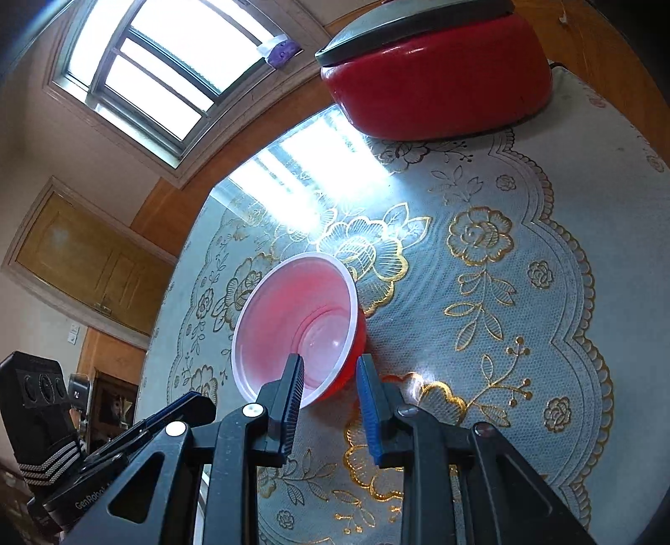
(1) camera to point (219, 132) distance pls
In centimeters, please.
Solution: About 113.9 cm
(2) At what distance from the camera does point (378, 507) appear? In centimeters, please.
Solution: About 12.9 cm
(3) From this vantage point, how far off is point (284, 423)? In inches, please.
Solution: About 3.1 in
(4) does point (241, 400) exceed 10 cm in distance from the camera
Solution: Yes
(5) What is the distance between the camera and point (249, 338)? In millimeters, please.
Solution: About 205 mm
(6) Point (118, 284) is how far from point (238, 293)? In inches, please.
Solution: About 97.6 in
